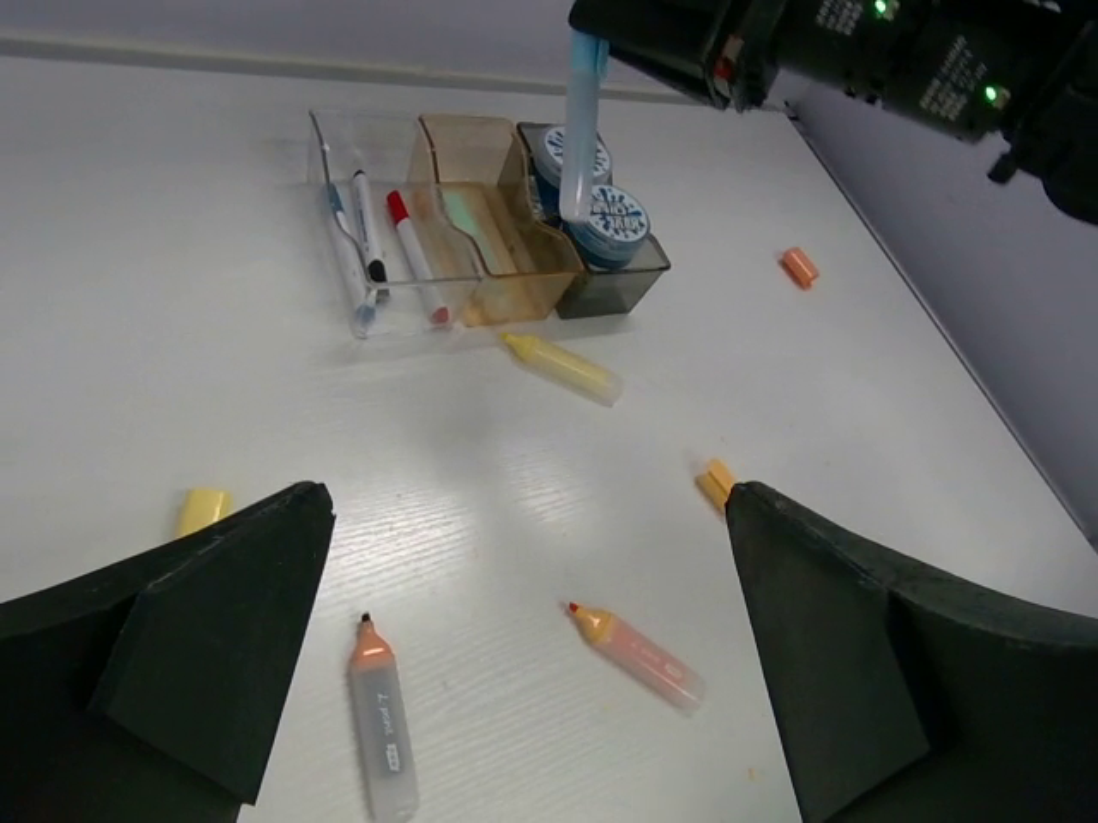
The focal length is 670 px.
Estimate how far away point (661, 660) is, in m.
0.423
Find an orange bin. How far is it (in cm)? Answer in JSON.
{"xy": [450, 129], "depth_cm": 51.3}
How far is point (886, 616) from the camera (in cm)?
8.1
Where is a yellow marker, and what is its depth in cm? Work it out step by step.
Pixel: (560, 366)
Endpoints: (500, 338), (620, 394)
Span in the image = sqrt((620 - 500)^2 + (394 - 338)^2) = 132 px
True span ≈ 10.2 cm
Depth = focal length * true span / span in the image = 670 * 10.2 / 132 = 51.8 cm
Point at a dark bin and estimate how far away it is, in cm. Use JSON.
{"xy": [632, 295], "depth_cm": 55.4}
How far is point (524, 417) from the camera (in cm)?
48.3
